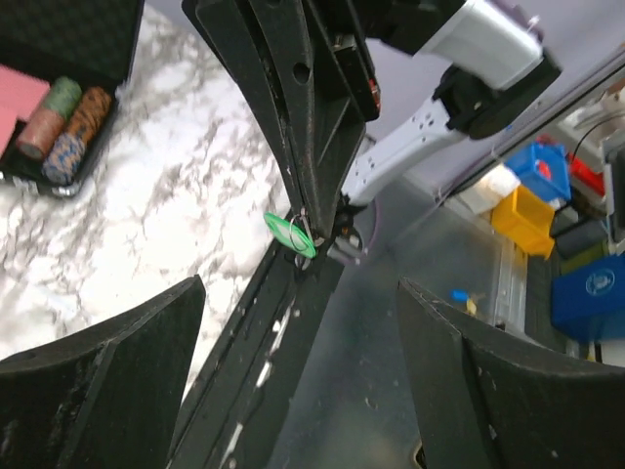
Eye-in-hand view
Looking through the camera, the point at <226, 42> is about 18 cm away.
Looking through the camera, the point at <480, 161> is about 83 cm away.
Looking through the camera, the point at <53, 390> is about 6 cm away.
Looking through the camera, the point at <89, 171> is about 60 cm away.
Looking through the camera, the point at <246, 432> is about 55 cm away.
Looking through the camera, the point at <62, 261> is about 53 cm away.
